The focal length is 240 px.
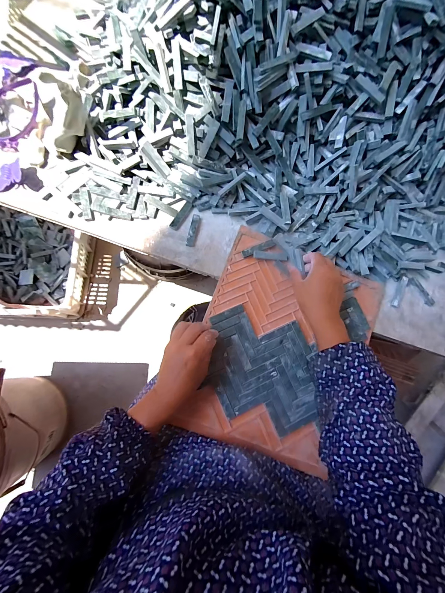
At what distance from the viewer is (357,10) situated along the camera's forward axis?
397 mm

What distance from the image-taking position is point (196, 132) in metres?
0.432

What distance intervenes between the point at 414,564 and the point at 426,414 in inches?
33.18

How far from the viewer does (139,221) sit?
1.419 ft

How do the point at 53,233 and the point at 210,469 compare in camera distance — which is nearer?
the point at 210,469

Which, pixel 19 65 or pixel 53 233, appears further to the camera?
pixel 53 233

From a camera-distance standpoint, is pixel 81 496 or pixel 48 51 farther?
pixel 48 51

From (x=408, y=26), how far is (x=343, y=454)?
66.5 cm

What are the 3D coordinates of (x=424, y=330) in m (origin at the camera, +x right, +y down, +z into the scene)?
(0.384, 0.065, 0.458)

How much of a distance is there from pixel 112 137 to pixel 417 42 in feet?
1.774

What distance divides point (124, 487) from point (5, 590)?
4.88 inches

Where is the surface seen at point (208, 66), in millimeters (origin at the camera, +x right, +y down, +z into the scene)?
(-23, -381, 399)

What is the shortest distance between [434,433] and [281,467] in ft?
2.924

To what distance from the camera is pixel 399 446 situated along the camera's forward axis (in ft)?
0.907

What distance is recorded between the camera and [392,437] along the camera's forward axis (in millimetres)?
277

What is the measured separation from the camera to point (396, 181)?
0.472 metres

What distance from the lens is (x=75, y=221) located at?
1.344ft

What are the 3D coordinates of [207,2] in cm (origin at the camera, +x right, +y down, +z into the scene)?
(-2.3, -45.6, 37.3)

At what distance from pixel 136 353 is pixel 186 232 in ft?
1.799

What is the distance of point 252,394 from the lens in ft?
1.331

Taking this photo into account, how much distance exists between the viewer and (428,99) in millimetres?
427

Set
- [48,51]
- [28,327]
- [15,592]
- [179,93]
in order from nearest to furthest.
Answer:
[15,592], [179,93], [48,51], [28,327]

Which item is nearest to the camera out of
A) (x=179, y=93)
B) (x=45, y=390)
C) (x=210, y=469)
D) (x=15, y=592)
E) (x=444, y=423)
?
(x=15, y=592)
